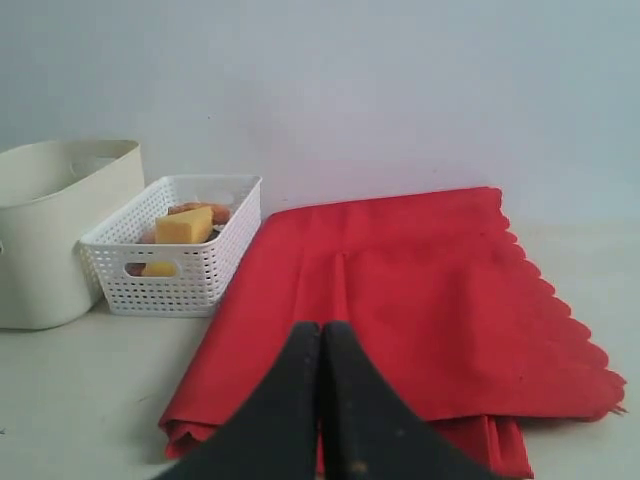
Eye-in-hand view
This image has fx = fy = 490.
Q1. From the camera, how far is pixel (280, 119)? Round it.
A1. 65 cm.

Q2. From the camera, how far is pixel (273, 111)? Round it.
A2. 64 cm.

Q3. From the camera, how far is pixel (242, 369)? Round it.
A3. 41 cm.

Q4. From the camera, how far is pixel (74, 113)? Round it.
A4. 67 cm.

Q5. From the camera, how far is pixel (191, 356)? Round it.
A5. 46 cm.

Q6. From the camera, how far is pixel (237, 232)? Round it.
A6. 56 cm.

